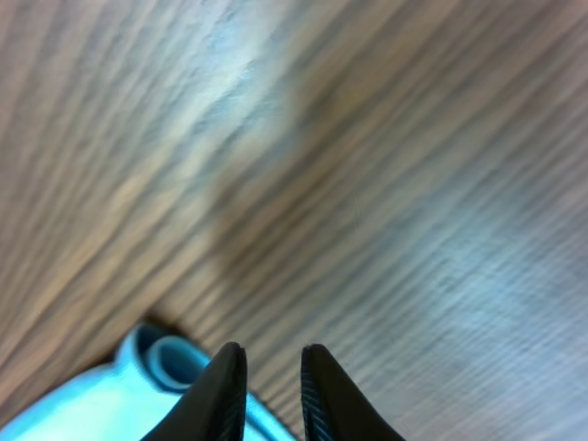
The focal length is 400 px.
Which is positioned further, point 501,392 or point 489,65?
point 501,392

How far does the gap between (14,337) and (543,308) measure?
0.184 m

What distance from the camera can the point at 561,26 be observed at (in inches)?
3.88

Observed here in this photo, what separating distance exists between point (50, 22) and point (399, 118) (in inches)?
3.86

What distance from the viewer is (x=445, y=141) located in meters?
0.110

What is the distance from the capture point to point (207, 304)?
13.2cm

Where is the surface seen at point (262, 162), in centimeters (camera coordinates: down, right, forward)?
(-1.7, -0.9, 11.4)

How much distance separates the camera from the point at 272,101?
0.108 metres

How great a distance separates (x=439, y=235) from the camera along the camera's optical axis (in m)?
0.119

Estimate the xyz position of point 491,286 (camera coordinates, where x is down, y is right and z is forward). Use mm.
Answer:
(20, 60, 124)

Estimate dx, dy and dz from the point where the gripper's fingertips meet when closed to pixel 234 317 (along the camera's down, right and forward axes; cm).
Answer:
(-0.2, -1.5, 3.9)

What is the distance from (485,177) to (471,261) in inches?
1.02

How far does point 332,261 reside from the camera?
0.407 feet

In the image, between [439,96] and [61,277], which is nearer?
[439,96]

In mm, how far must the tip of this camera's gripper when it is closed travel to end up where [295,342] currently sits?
42

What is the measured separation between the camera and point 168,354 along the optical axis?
13.7cm

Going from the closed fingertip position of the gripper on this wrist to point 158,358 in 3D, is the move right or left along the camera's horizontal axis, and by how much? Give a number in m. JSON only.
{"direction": "left", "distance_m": 0.042}

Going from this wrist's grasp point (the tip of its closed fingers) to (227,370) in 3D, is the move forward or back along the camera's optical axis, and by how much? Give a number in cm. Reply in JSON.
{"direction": "back", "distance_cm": 1.8}

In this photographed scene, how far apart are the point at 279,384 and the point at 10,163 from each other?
11.6 centimetres

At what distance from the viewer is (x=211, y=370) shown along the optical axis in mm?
76

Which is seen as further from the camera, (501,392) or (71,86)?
(501,392)

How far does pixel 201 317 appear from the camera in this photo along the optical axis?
134mm

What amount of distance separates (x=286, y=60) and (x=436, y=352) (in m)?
0.103

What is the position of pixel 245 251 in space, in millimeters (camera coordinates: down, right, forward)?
(10, -15, 124)
